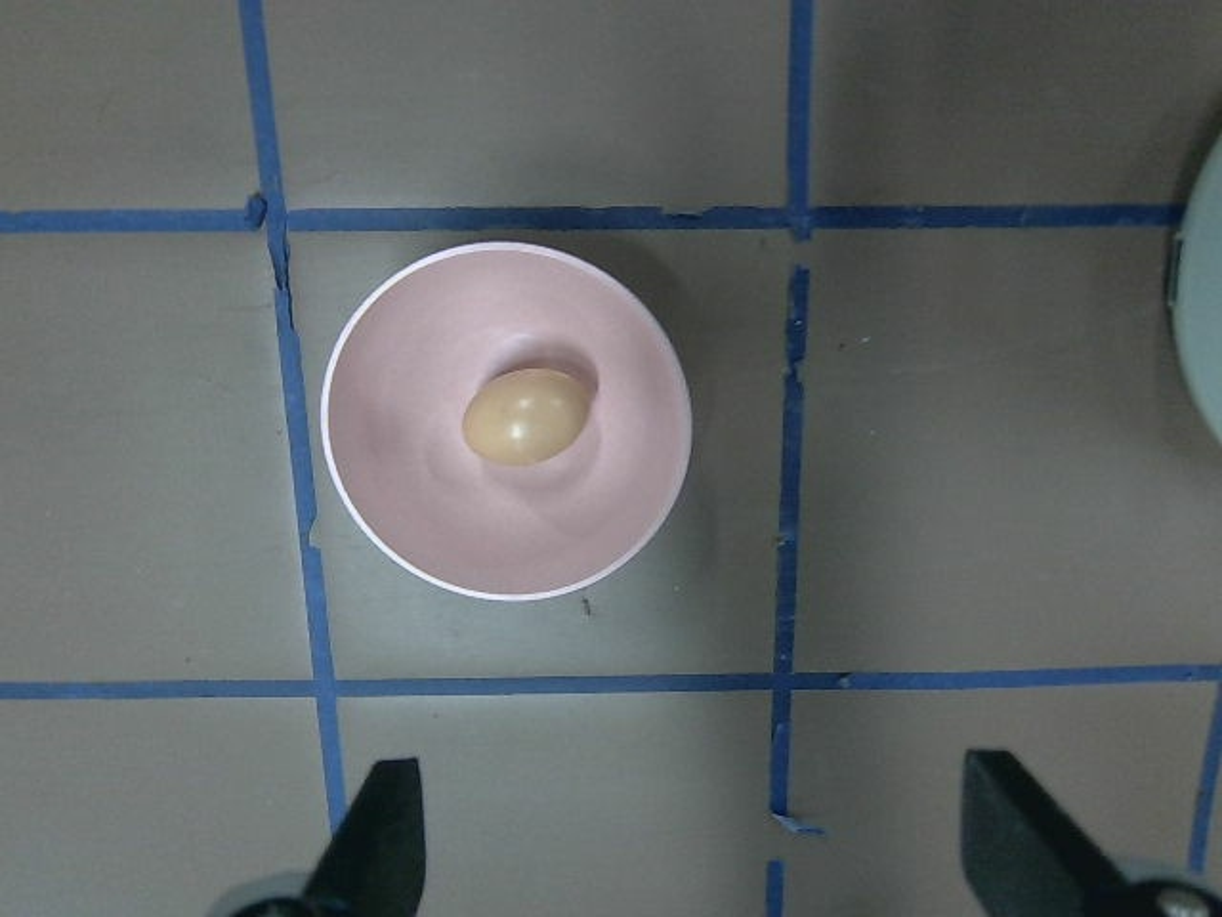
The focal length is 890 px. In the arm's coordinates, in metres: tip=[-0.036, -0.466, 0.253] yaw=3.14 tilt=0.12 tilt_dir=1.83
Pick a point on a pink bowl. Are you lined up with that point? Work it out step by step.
Pink bowl: at (472, 314)
Going straight down, the gripper lands at: (629, 466)
Gap right in the image ≈ -0.067 m
Gap up in the image ≈ 0.069 m
Image right, in the arm's axes = (cos(yaw), sin(yaw)) = (cos(3.14), sin(3.14)) = (-1.000, 0.002)
Image up, in the arm's axes = (-sin(yaw), cos(yaw)) = (-0.002, -1.000)
Move = gap right × image right + gap up × image up = -0.067 × (-1.000, 0.002) + 0.069 × (-0.002, -1.000) = (0.067, -0.069) m
New position = tip + move = (-0.036, -0.466) + (0.067, -0.069) = (0.031, -0.535) m
Distance to move = √(0.067² + (-0.069)²) = 0.096 m
Lined up (within 0.02 m)? 0.096 ≥ 0.02, so no
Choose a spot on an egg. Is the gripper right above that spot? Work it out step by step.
Egg: at (527, 415)
Going straight down, the gripper lands at: (629, 466)
Gap right in the image ≈ -0.043 m
Gap up in the image ≈ 0.027 m
Image right, in the arm's axes = (cos(yaw), sin(yaw)) = (cos(3.14), sin(3.14)) = (-1.000, 0.002)
Image up, in the arm's axes = (-sin(yaw), cos(yaw)) = (-0.002, -1.000)
Move = gap right × image right + gap up × image up = -0.043 × (-1.000, 0.002) + 0.027 × (-0.002, -1.000) = (0.043, -0.027) m
New position = tip + move = (-0.036, -0.466) + (0.043, -0.027) = (0.007, -0.493) m
Distance to move = √(0.043² + (-0.027)²) = 0.051 m
Lined up (within 0.02 m)? 0.051 ≥ 0.02, so no
